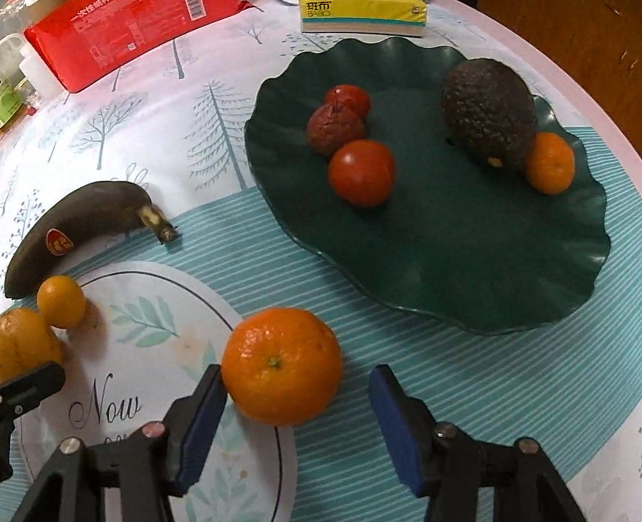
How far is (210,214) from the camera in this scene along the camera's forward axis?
16.0cm

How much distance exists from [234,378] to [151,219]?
10.5cm

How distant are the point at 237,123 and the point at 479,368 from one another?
0.694ft

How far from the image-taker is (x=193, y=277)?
0.475 ft

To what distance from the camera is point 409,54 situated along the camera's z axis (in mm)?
200

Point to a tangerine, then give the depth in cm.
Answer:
(281, 365), 9.3 cm

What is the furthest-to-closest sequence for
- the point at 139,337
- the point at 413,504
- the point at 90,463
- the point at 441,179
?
the point at 441,179 → the point at 139,337 → the point at 413,504 → the point at 90,463

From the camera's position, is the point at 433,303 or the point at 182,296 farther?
the point at 182,296

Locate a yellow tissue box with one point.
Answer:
(361, 9)

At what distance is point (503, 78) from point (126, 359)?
0.261m

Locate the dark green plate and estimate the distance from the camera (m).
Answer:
[470, 258], 0.138 m

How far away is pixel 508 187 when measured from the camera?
0.157 meters

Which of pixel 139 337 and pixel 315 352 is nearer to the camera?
pixel 315 352

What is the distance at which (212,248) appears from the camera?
15.1 centimetres

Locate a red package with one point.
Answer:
(135, 17)

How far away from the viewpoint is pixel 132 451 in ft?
0.182

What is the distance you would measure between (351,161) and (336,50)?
131 millimetres

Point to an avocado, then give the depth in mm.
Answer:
(488,113), 130 mm

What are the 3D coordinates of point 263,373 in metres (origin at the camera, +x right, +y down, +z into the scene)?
(-0.019, 0.037, 0.092)

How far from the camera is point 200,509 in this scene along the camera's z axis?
0.095 m

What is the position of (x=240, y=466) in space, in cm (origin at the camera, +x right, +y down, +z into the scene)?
(-3.4, 8.9, 10.6)

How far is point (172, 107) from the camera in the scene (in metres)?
0.212
